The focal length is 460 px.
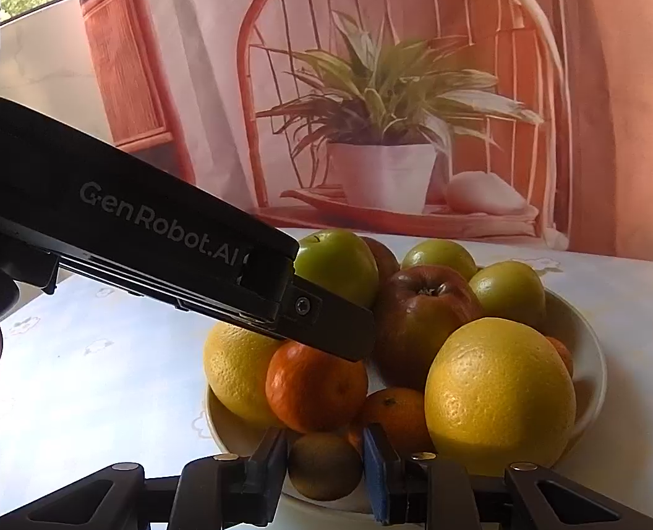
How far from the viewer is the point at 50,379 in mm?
296

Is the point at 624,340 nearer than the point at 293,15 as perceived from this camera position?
Yes

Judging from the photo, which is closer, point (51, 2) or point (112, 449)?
point (112, 449)

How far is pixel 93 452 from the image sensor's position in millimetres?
218

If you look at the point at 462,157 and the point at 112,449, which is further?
the point at 462,157

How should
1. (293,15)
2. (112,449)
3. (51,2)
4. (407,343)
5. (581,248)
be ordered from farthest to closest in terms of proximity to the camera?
(51,2), (293,15), (581,248), (112,449), (407,343)

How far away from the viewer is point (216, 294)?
0.285 feet

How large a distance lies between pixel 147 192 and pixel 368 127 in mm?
473

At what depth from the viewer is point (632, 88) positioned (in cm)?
35.4

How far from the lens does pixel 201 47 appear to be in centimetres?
58.1

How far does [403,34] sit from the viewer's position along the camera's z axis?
444 mm

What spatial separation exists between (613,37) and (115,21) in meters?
0.69

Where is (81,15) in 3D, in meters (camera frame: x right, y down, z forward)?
(-0.432, -0.468, 0.659)

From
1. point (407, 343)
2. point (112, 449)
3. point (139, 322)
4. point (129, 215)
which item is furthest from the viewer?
point (139, 322)

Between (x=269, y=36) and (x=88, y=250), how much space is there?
1.757 feet

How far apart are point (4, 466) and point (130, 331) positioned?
153 millimetres

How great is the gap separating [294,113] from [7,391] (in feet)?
1.47

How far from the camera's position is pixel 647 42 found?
324 mm

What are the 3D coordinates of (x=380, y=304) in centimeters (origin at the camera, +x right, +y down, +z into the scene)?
(2.4, 1.7, 20.2)

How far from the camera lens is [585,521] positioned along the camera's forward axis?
0.06m

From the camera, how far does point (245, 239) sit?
3.52 inches

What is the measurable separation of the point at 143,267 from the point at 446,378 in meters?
0.11

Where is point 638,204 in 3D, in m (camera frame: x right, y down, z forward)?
(0.325, -0.075, 0.402)
